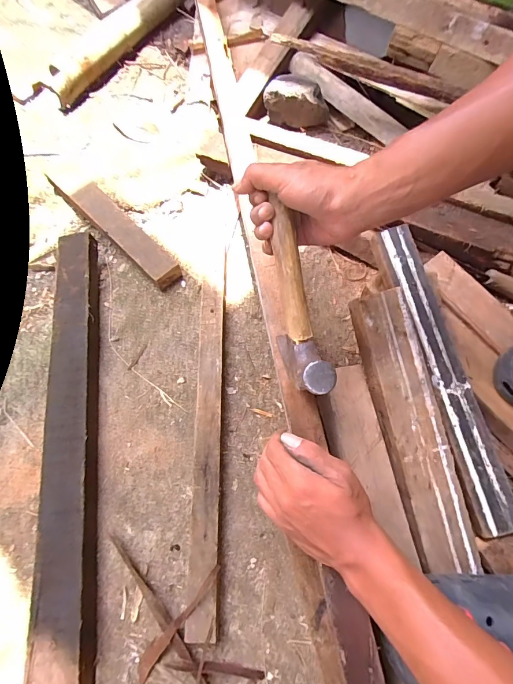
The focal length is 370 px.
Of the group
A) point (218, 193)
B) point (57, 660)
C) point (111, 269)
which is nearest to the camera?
point (57, 660)

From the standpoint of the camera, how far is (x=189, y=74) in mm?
810

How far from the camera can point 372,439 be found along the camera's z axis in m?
0.443

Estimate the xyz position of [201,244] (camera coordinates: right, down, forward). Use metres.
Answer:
(-0.095, -0.167, 0.641)

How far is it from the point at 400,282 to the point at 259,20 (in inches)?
28.35

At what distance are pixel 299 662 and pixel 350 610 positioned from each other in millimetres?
127

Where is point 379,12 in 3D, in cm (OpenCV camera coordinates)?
(21.3, -57.0, 64.8)

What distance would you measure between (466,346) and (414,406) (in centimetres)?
13.8

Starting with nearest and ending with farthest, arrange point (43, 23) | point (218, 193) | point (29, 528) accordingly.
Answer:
1. point (29, 528)
2. point (218, 193)
3. point (43, 23)

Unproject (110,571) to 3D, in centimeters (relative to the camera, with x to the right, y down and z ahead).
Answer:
(-17.4, 27.4, 44.5)

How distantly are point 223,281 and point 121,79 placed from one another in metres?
0.619

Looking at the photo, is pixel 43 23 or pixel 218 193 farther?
pixel 43 23

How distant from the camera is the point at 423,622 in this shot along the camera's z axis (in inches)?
10.46

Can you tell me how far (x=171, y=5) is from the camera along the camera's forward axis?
2.869ft

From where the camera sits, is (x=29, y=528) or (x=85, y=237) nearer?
(x=29, y=528)

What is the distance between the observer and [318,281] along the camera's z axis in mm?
603

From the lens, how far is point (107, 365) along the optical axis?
553 millimetres

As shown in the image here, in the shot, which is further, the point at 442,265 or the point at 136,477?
the point at 442,265

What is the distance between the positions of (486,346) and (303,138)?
446mm

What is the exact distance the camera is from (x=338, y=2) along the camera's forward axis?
68.8 cm

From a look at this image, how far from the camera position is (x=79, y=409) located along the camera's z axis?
0.483m

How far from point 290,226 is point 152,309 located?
310 millimetres

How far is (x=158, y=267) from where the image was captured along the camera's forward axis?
1.900ft
